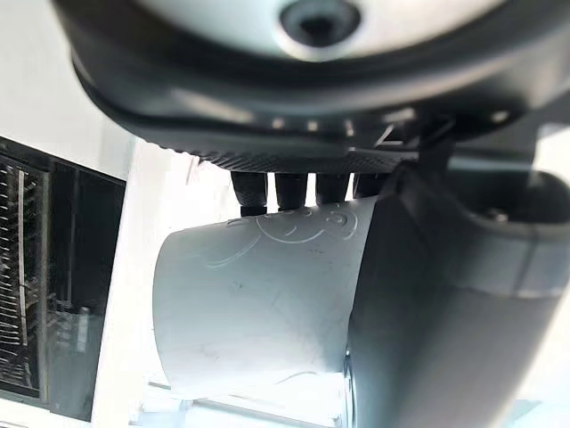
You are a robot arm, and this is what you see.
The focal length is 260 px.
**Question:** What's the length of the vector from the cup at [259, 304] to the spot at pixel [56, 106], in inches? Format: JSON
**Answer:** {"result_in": 15.4}

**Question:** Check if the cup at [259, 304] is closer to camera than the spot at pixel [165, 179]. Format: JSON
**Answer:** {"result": true}

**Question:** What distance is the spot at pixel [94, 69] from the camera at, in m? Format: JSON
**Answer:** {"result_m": 0.049}

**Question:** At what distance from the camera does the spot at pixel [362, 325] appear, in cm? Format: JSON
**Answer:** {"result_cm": 6.8}

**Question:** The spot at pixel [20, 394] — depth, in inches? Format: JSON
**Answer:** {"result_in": 21.5}

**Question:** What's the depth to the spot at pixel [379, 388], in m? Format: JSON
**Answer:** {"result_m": 0.061}

